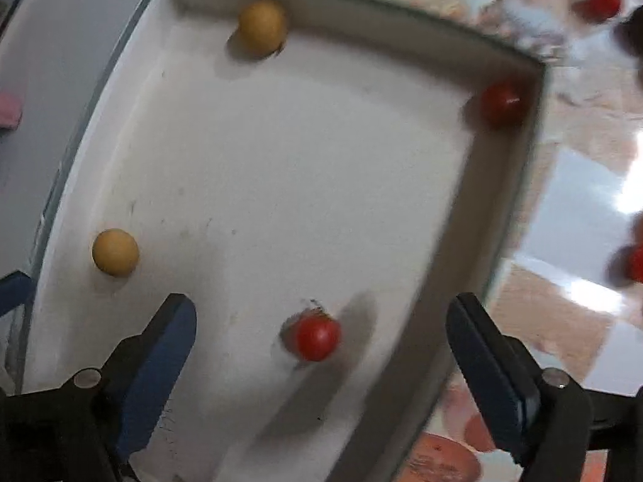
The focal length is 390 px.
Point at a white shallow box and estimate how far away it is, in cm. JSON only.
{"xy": [335, 170], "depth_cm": 18.0}
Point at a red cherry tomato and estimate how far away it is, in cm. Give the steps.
Position in the image: (317, 332)
Opposite edges: (294, 336), (340, 336)
Size in the image = 340 − 294 = 46 px
Physical size ≈ 1.9 cm
Distance = focal length × physical size / size in the image = 390 × 1.9 / 46 = 16.1 cm
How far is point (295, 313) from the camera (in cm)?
17.3
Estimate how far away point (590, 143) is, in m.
0.158
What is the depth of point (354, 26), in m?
0.178
